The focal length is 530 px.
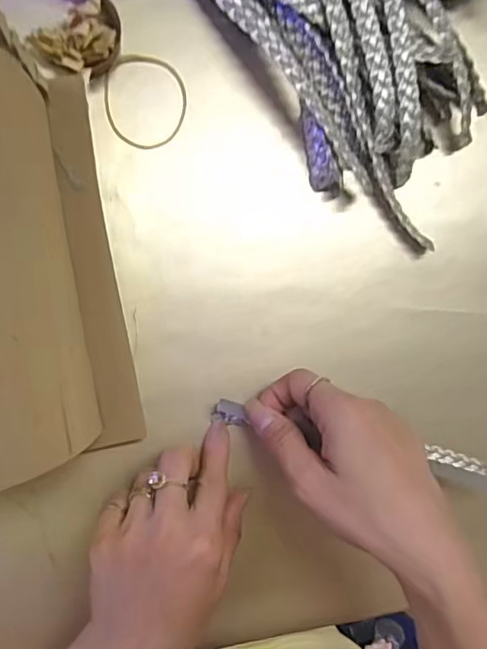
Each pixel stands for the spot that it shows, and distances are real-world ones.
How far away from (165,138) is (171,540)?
230mm

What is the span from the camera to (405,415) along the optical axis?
36.4 centimetres

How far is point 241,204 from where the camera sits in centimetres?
33.9

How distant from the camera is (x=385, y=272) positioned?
0.360m

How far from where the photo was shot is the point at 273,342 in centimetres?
33.9

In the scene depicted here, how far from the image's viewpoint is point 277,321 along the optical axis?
341 mm

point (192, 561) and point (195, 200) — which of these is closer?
point (192, 561)

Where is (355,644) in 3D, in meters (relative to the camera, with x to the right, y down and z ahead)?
(0.084, 0.243, 0.392)

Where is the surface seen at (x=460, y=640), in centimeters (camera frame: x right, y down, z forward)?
(10.3, 15.1, 25.2)

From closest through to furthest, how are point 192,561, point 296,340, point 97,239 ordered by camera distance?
point 192,561, point 97,239, point 296,340

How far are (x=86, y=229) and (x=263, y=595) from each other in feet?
0.835

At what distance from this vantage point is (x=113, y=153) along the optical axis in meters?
0.317

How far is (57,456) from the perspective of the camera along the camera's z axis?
0.235 meters

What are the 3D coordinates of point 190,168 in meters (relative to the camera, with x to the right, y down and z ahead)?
(-0.033, -0.092, 0.330)

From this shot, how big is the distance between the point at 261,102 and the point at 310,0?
56 millimetres

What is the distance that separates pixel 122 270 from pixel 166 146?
7.8cm

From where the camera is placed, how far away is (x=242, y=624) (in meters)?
0.323

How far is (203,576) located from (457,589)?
0.401 feet

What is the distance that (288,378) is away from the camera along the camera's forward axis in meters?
0.314

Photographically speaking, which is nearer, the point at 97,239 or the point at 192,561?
the point at 192,561

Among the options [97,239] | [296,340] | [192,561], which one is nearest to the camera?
[192,561]
